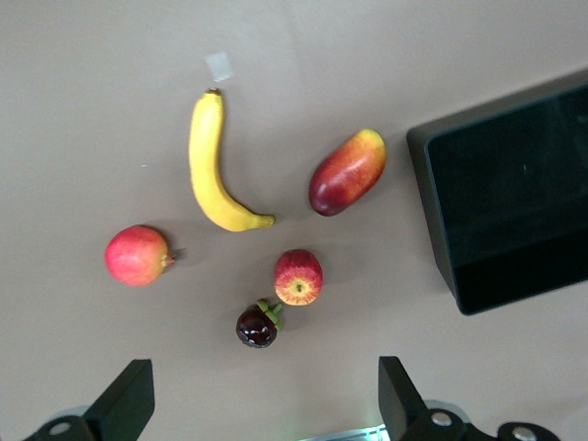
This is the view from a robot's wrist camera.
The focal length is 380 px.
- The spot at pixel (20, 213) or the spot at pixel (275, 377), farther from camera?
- the spot at pixel (275, 377)
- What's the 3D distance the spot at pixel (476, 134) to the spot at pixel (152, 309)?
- 52.5 cm
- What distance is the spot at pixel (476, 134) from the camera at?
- 49.8 cm
